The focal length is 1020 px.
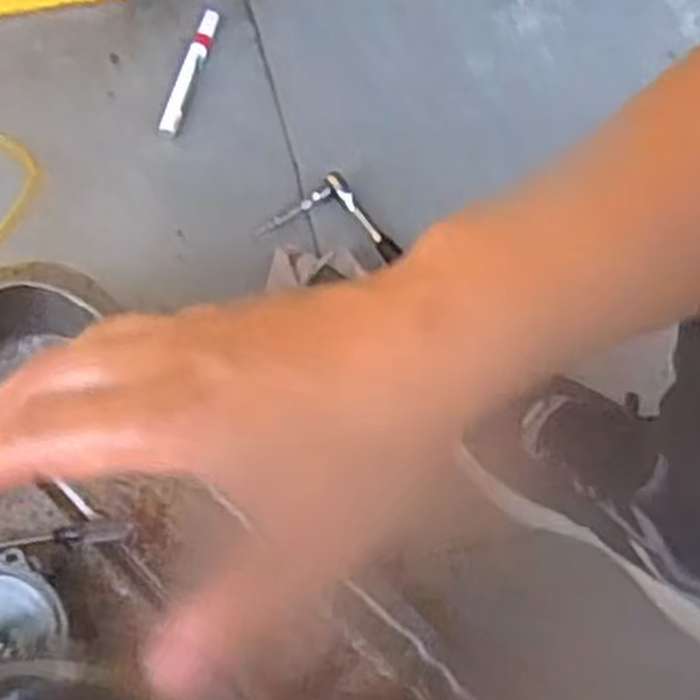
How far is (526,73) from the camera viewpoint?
0.931 meters

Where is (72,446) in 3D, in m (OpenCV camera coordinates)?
(-0.077, 0.027, 0.279)

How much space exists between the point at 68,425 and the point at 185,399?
3.6 cm

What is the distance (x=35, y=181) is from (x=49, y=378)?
1.940 feet

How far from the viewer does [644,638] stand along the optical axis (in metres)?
0.697

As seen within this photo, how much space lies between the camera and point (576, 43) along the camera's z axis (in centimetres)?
94.2

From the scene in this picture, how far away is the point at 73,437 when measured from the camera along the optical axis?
279 millimetres

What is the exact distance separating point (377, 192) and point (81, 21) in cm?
34.0

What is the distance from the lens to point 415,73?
924 millimetres

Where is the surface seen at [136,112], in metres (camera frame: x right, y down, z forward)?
(-0.190, -0.210, 0.904)

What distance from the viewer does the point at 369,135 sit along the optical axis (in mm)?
890

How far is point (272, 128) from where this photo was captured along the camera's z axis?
89.2cm

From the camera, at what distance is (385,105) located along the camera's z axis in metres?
0.908

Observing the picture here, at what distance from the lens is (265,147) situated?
879 millimetres

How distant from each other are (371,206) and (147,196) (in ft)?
0.618

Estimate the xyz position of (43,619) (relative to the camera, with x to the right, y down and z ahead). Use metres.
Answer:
(-0.185, 0.162, 0.600)
